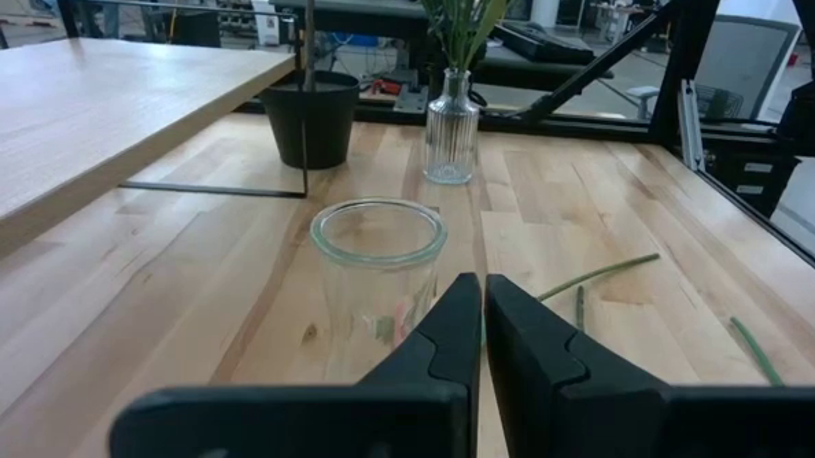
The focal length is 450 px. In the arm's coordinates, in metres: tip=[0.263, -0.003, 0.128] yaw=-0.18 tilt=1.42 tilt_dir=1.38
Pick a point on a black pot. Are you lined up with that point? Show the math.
Black pot: pixel (327, 106)
Where the gripper would land if it went straight down: below the picture
Error right in the picture ≈ -0.137 m
Error up in the picture ≈ 0.409 m
Picture right, in the arm's axes = (cos(yaw), sin(yaw)) = (cos(-0.18), sin(-0.18)) = (0.984, -0.179)
Picture up, in the arm's axes = (-sin(yaw), cos(yaw)) = (0.179, 0.984)
Move = error right × picture right + error up × picture up = -0.137 × (0.984, -0.179) + 0.409 × (0.179, 0.984) = (-0.062, 0.427) m
Goal = tip + move = (0.263, -0.003) + (-0.062, 0.427) = (0.201, 0.424) m
Distance to move = √((-0.062)² + 0.427²) = 0.431 m
Lined up (within 0.02 m)? 0.431 ≥ 0.02, so no
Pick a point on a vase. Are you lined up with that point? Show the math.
Vase: pixel (453, 113)
Where the gripper would land if it went straight down: below the picture
Error right in the picture ≈ 0.005 m
Error up in the picture ≈ 0.402 m
Picture right, in the arm's axes = (cos(yaw), sin(yaw)) = (cos(-0.18), sin(-0.18)) = (0.984, -0.179)
Picture up, in the arm's axes = (-sin(yaw), cos(yaw)) = (0.179, 0.984)
Move = error right × picture right + error up × picture up = 0.005 × (0.984, -0.179) + 0.402 × (0.179, 0.984) = (0.077, 0.395) m
Goal = tip + move = (0.263, -0.003) + (0.077, 0.395) = (0.340, 0.392) m
Distance to move = √(0.077² + 0.395²) = 0.402 m
Lined up (within 0.02 m)? 0.402 ≥ 0.02, so no
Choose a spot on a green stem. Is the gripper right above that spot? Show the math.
Green stem: pixel (760, 355)
Where the gripper would land if it went straight down: below the picture
Error right in the picture ≈ 0.224 m
Error up in the picture ≈ 0.137 m
Picture right, in the arm's axes = (cos(yaw), sin(yaw)) = (cos(-0.18), sin(-0.18)) = (0.984, -0.179)
Picture up, in the arm's axes = (-sin(yaw), cos(yaw)) = (0.179, 0.984)
Move = error right × picture right + error up × picture up = 0.224 × (0.984, -0.179) + 0.137 × (0.179, 0.984) = (0.245, 0.095) m
Goal = tip + move = (0.263, -0.003) + (0.245, 0.095) = (0.508, 0.092) m
Distance to move = √(0.245² + 0.095²) = 0.263 m
Lined up (within 0.02 m)? 0.263 ≥ 0.02, so no
